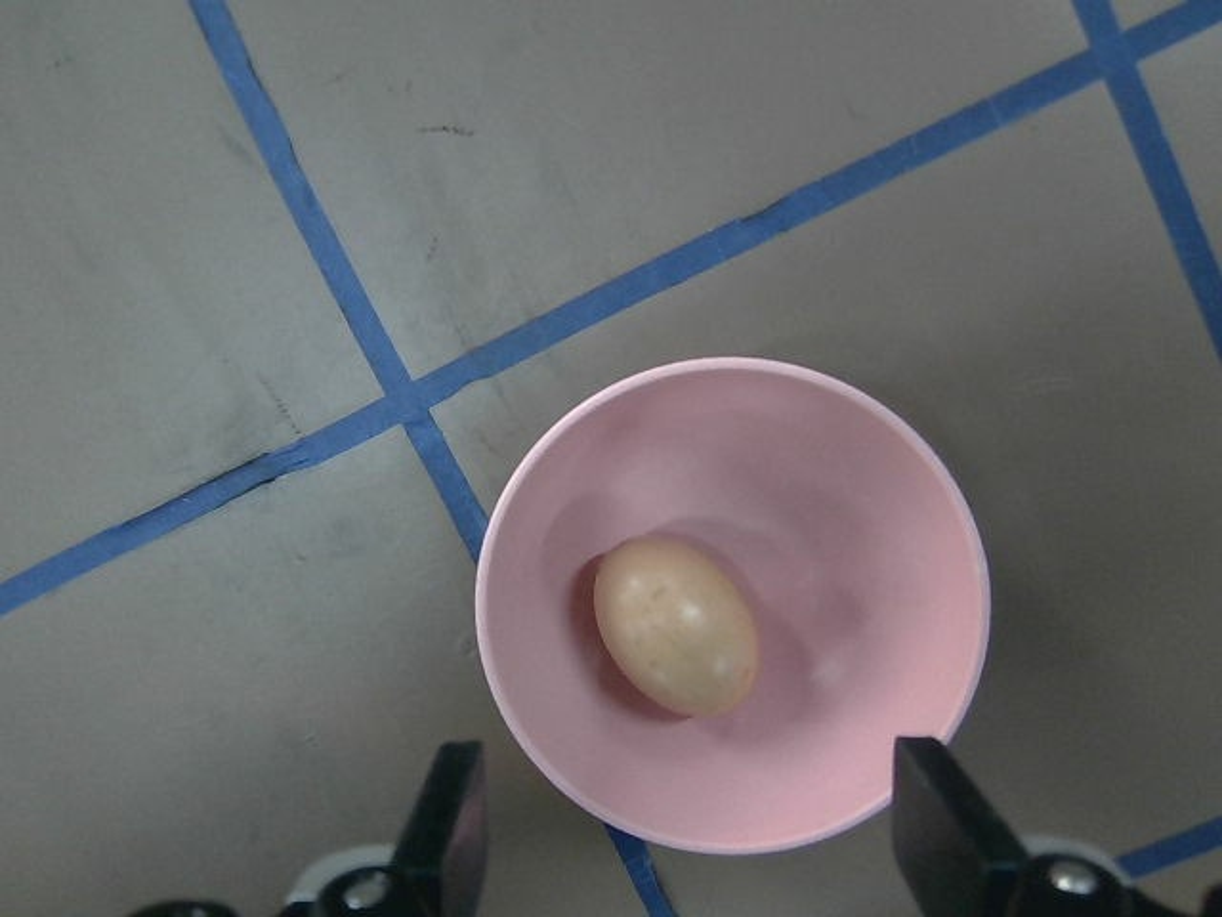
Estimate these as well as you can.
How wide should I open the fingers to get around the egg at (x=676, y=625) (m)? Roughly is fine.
0.04m
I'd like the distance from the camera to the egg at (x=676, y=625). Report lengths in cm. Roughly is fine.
25cm
